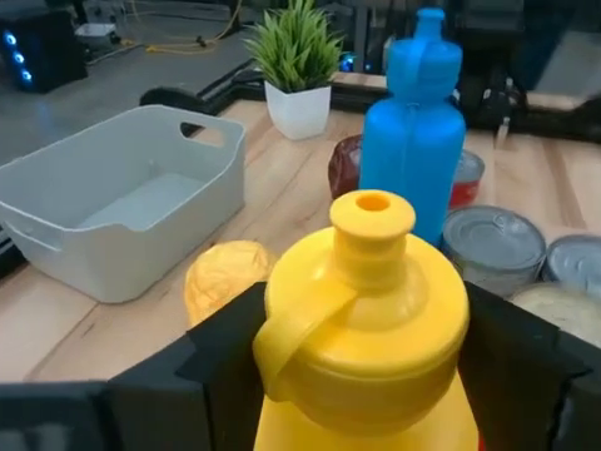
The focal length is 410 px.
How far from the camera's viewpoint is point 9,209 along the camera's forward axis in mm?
298

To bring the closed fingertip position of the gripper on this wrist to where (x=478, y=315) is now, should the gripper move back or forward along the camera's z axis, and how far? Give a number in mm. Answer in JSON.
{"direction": "back", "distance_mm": 25}

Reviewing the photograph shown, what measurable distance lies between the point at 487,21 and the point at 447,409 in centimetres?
52.4

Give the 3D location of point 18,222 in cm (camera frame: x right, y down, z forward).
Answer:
(-20.4, -0.2, 30.5)

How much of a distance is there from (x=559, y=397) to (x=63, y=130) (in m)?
3.067

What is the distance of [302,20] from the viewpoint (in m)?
0.482

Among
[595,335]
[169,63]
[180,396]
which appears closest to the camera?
[180,396]

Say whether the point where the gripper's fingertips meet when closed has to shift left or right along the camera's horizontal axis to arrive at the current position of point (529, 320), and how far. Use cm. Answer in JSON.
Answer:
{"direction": "right", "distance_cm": 2.9}

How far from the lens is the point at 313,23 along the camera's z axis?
48.3 cm

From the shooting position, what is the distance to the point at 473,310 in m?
0.086

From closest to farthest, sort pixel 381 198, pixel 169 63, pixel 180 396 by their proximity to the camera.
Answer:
pixel 180 396 → pixel 381 198 → pixel 169 63

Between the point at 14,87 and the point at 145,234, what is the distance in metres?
3.767

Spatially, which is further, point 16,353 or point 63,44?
point 63,44

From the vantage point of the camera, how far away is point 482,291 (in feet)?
0.309

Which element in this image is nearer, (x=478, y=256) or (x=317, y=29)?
(x=478, y=256)

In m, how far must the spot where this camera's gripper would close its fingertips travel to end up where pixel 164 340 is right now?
0.233

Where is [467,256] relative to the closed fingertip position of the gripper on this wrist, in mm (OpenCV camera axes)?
(118, 4, 209)

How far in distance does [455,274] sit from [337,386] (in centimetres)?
3.8

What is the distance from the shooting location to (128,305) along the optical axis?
330mm

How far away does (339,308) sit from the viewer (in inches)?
3.13

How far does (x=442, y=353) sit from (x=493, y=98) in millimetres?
568

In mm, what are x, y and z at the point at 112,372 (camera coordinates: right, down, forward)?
(-128, 100, 282)

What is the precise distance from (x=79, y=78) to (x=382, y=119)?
3.785 metres

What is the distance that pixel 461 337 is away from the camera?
83 mm

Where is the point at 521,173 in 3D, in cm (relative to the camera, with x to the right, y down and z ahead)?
(26.9, -6.3, 47.7)

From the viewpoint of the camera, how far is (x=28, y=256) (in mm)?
346

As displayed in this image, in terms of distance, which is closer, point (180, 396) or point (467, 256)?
point (180, 396)
